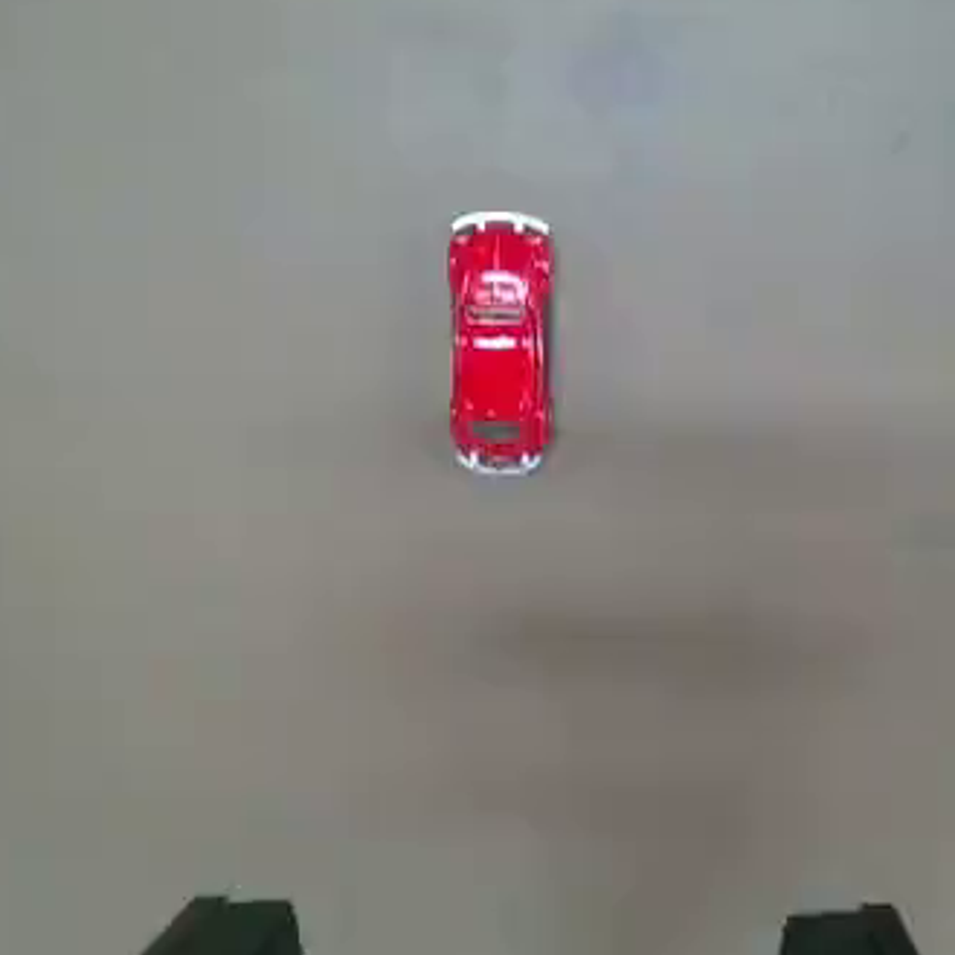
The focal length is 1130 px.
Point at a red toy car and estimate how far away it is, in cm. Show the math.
Position in the image: (500, 262)
Endpoints: (499, 213), (499, 474)
Span in pixels = 474 - 213 = 261 px
Real span ≈ 11.7 cm
Depth = focal length * real span / span in pixels = 1130 * 11.7 / 261 = 50.7 cm
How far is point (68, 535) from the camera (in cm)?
55.4
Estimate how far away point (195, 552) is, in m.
0.556
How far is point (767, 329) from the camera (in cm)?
51.8
